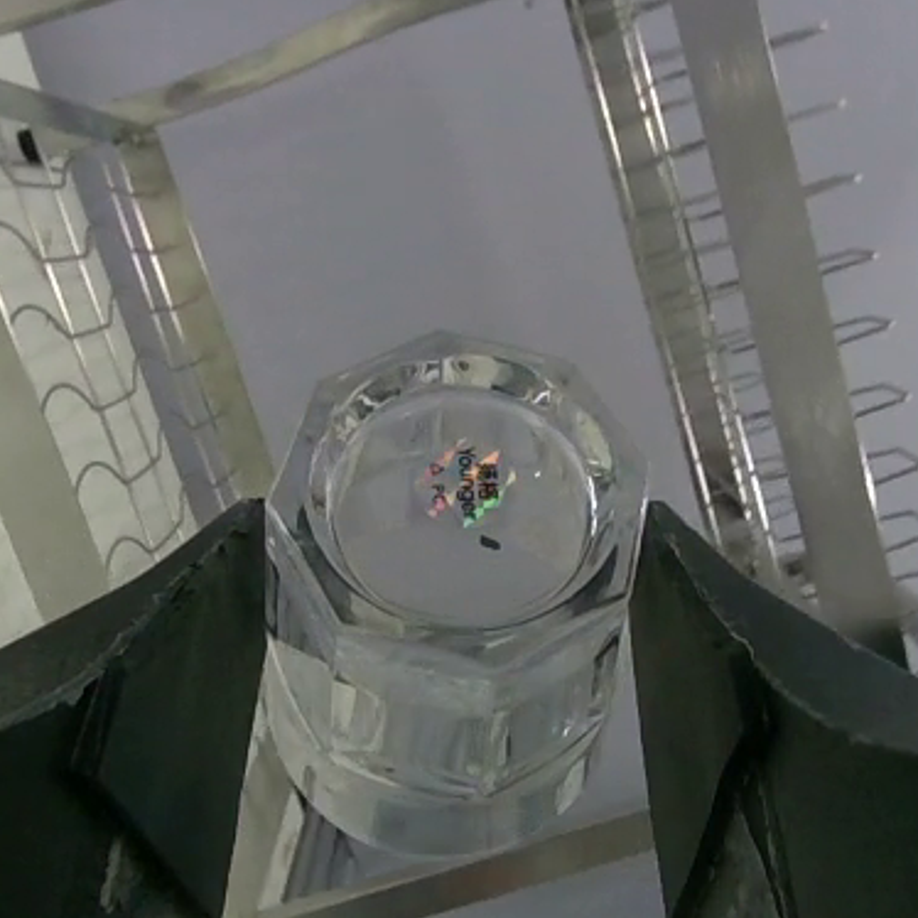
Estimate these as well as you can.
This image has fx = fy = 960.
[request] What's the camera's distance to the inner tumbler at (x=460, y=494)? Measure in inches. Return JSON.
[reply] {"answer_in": 4.5}
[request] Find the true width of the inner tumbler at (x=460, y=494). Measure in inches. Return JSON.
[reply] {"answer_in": 1.8}
